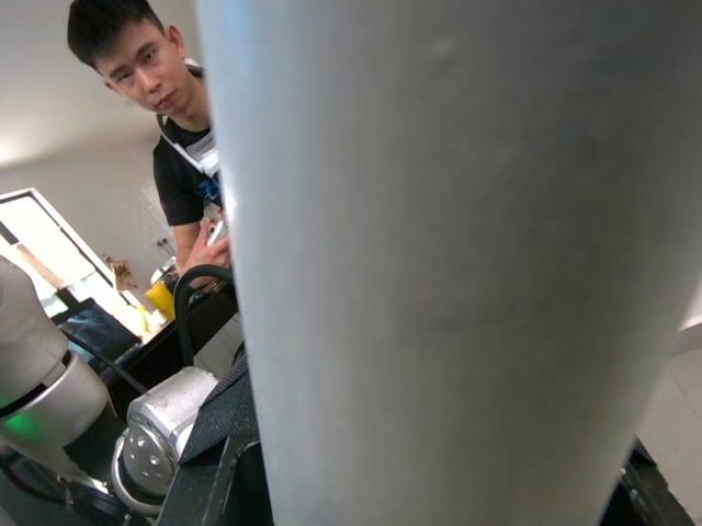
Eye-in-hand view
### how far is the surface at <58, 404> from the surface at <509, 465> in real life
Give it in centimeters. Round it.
~30 cm.

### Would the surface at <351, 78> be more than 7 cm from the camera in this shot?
No.

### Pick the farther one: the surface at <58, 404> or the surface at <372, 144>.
The surface at <58, 404>.

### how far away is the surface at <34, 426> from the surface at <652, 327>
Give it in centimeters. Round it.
~33 cm.

